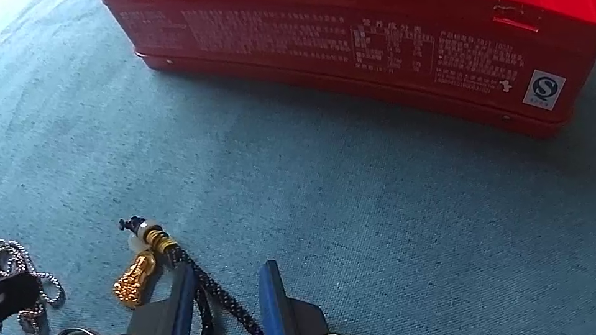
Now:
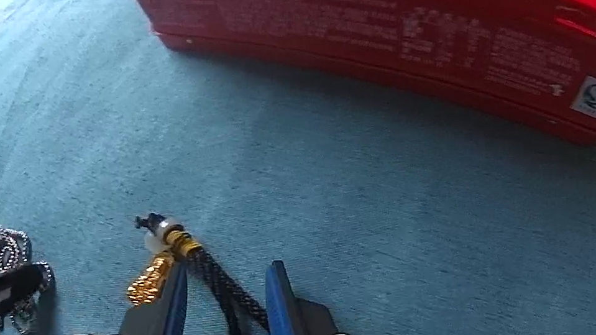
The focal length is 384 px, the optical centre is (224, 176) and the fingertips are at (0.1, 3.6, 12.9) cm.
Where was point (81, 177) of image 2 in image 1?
[73, 187]
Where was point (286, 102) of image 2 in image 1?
[254, 114]
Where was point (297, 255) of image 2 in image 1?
[263, 249]
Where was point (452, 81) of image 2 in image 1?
[405, 86]
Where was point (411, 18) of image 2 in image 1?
[360, 30]
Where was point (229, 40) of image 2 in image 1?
[203, 59]
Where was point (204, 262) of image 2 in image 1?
[180, 257]
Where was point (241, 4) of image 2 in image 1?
[211, 26]
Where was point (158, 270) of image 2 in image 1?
[140, 267]
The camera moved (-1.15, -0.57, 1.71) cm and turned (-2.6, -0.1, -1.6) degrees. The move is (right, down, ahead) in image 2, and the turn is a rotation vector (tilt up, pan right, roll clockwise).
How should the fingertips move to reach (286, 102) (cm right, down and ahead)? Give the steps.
Same point in image 1: (254, 114)
Lens distortion: small
Without the rotation = (254, 114) rotated by (2.6, 0.1, 1.6) degrees = (257, 97)
Parallax in x = 257 - 286 = -29 px
Pixels from centre = 257 - 224 = 33 px
Depth = (focal length * move right - pixels from centre * move ahead) / parallax = (384 * (-1.15) - 33 * 1.71) / (-29) = (-441.6 - 56.43) / (-29) = -498.03 / (-29) = 17.2 cm
Right of the camera = (x - centre x) * depth / focal length = (286 - 224) * 17.2 / 384 = 2.8 cm
Down from the camera = (y - centre y) * depth / focal length = (102 - 176) * 17.2 / 384 = -3.3 cm
Offset = (right, down, depth) - fingertips = (2.8, -3.3, 17.2) - (0.1, 3.6, 12.9) = (2.7, -6.9, 4.3) cm
Would the fingertips close on that exact spot? no
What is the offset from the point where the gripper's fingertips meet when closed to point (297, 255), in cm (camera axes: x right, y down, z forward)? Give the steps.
Same point in image 1: (263, 249)
Lens distortion: small
Without the rotation = (263, 249) rotated by (2.6, 0.1, 1.6) degrees = (262, 232)
Parallax in x = 262 - 297 = -35 px
Pixels from centre = 262 - 224 = 38 px
Depth = (focal length * move right - pixels from centre * move ahead) / parallax = (384 * (-1.15) - 38 * 1.71) / (-35) = (-441.6 - 64.98) / (-35) = -506.58 / (-35) = 14.5 cm
Right of the camera = (x - centre x) * depth / focal length = (297 - 224) * 14.5 / 384 = 2.8 cm
Down from the camera = (y - centre y) * depth / focal length = (255 - 176) * 14.5 / 384 = 3.0 cm
Offset = (right, down, depth) - fingertips = (2.8, 3.0, 14.5) - (0.1, 3.6, 12.9) = (2.7, -0.6, 1.6) cm
Would the fingertips close on that exact spot? no
